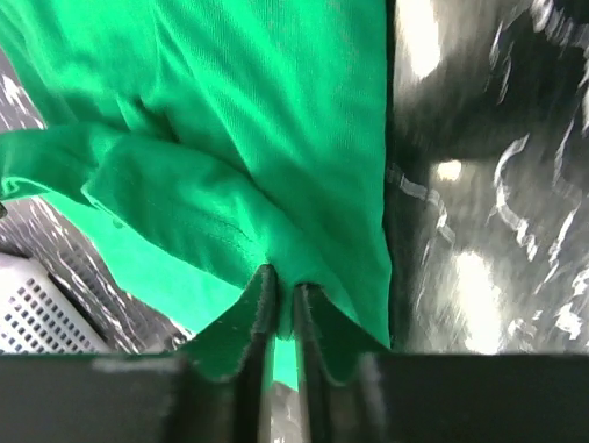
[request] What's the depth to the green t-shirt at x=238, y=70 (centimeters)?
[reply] 14.1
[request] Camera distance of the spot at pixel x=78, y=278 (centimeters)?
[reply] 45.9
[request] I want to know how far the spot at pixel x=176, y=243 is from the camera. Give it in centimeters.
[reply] 17.6
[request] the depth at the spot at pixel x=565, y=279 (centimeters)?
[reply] 13.9
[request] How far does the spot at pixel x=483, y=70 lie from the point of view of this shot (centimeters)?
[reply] 11.2
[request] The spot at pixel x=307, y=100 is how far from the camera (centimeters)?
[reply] 13.7
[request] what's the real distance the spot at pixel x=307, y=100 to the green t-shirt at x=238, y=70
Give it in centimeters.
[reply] 2.4
